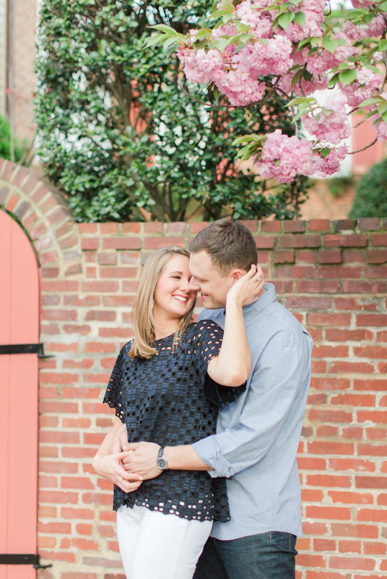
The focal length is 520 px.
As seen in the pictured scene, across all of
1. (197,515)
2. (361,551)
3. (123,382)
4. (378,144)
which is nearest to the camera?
(197,515)

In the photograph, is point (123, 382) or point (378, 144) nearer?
point (123, 382)

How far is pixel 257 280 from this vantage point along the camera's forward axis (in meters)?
1.81

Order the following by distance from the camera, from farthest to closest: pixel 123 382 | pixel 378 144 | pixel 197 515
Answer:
1. pixel 378 144
2. pixel 123 382
3. pixel 197 515

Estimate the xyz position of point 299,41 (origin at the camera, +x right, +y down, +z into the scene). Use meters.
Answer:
(0.33, -0.77, 1.62)

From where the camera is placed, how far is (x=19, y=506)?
2.92 meters

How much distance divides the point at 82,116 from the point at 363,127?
9014 millimetres

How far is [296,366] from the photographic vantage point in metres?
1.69

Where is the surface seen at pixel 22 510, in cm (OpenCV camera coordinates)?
(-96, 124, 292)

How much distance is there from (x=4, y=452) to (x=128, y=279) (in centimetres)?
120

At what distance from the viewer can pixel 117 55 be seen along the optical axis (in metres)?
3.10

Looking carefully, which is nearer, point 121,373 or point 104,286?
point 121,373

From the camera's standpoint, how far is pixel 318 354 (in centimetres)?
275

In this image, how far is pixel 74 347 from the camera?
9.72 ft

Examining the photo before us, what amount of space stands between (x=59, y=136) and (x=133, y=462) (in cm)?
226

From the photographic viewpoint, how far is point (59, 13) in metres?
3.21

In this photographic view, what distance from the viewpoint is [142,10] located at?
315 cm

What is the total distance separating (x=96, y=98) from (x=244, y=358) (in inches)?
88.2

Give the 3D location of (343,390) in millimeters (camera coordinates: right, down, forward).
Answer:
(785, 525, 2717)

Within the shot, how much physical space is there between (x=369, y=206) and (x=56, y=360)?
700cm

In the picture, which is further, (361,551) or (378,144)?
(378,144)

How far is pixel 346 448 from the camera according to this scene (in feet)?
8.86

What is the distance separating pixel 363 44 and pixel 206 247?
31.9 inches
